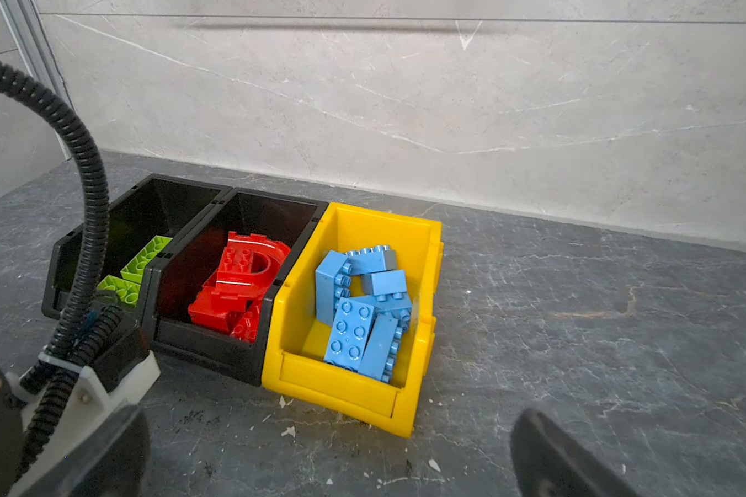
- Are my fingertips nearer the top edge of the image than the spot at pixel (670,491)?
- yes
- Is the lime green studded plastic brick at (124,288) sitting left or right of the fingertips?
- left
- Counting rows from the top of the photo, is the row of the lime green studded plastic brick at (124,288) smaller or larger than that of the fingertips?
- smaller
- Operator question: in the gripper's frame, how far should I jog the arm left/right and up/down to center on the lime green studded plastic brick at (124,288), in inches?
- left: 8.4 in; down: 6.1 in
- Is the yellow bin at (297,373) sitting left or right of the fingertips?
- left
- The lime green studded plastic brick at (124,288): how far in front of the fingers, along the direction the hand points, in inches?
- approx. 10.0 in
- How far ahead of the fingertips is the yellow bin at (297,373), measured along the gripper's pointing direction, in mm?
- approx. 143 mm
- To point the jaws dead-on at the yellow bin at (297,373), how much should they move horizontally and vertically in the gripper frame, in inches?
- left: 1.0 in; down: 5.8 in
